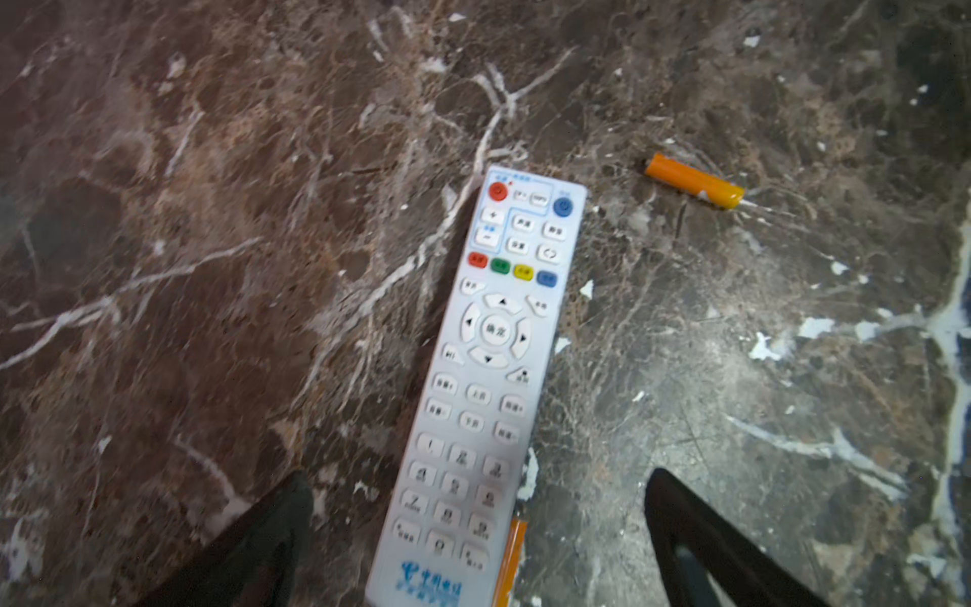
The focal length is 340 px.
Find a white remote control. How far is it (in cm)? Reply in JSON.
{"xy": [453, 500], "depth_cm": 13.8}
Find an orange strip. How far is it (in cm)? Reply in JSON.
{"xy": [517, 529], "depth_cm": 14.5}
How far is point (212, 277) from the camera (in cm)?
18.8
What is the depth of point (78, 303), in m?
0.194
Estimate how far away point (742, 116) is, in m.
0.171
